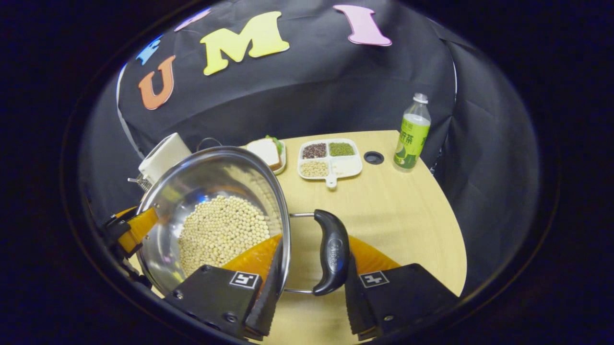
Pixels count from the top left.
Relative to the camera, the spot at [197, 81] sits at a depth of 39.2 cm.
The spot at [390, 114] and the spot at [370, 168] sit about 39.1 cm from each other.
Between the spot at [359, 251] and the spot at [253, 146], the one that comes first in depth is the spot at [359, 251].
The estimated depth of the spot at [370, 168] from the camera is 36.8 cm.
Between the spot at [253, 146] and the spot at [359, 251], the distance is 44.1 cm.
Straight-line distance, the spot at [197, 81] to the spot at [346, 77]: 60.3 cm.
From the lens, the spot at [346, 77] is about 44.3 cm away.
